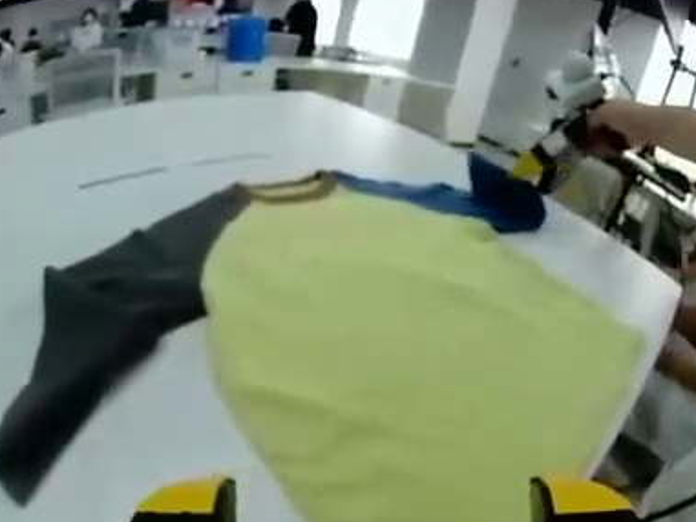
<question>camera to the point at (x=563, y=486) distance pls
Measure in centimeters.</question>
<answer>8.3 cm</answer>
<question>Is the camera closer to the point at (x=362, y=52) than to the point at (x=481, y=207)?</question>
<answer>no</answer>
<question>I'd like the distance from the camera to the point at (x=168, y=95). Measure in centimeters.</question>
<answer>202.7 cm</answer>
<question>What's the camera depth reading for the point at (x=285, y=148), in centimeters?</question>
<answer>61.7 cm</answer>
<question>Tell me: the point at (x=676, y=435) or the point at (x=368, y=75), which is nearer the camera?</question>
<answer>the point at (x=676, y=435)</answer>
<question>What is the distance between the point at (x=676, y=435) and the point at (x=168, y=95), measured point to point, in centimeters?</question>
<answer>269.1 cm</answer>
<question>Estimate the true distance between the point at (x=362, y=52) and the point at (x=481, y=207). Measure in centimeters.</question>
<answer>557.9 cm</answer>
